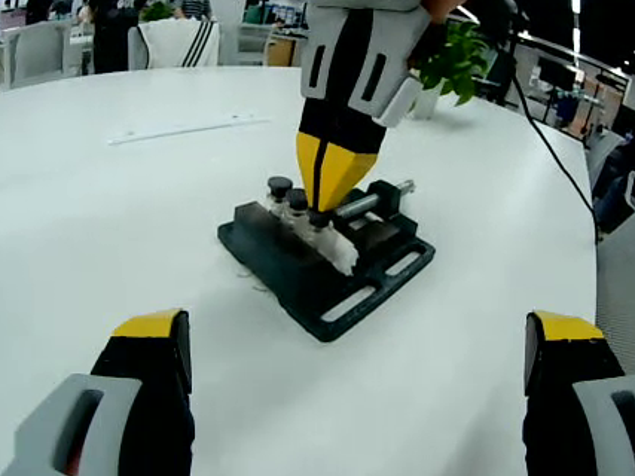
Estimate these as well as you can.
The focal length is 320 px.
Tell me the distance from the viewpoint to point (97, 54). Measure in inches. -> 60.0
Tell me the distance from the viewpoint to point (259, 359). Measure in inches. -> 7.0
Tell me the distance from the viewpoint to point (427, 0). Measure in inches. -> 4.8
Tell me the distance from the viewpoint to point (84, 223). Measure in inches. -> 9.2
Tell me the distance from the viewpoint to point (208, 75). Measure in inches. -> 33.7
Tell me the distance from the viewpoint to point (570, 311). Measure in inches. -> 9.0
